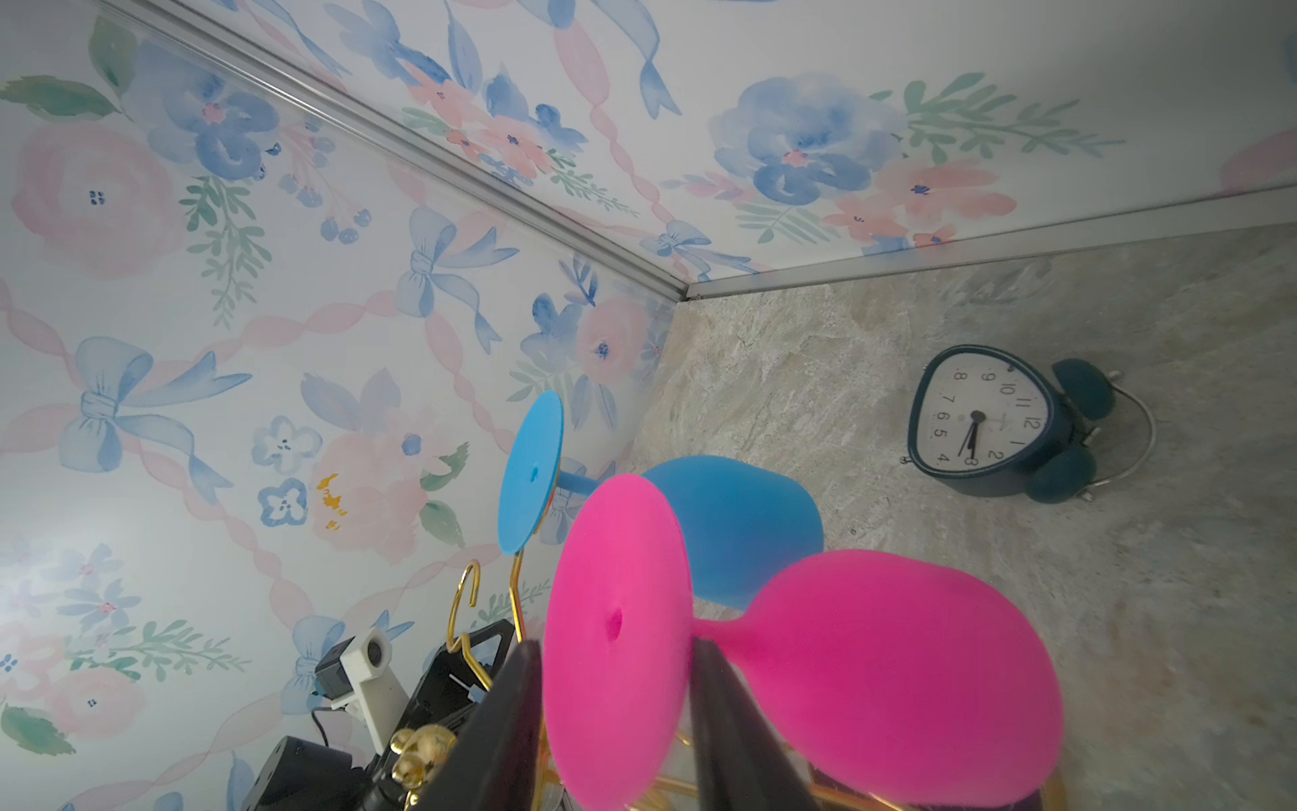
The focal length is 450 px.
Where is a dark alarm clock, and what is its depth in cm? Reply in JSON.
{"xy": [1002, 434], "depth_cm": 27.4}
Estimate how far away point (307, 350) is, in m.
0.595
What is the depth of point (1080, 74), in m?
0.241
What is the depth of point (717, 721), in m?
0.068
